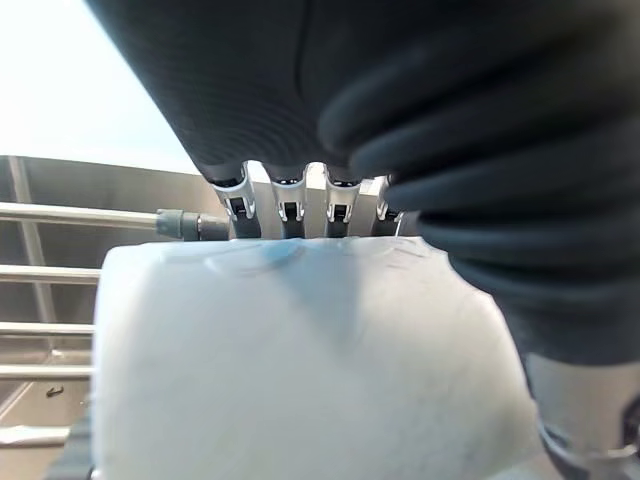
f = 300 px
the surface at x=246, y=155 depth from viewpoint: 8.9 centimetres
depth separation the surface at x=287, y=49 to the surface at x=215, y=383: 3.4 centimetres
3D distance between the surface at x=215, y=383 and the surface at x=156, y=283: 4.1 centimetres
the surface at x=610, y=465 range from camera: 7.1 centimetres
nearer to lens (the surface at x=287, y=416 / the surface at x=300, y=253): the surface at x=287, y=416
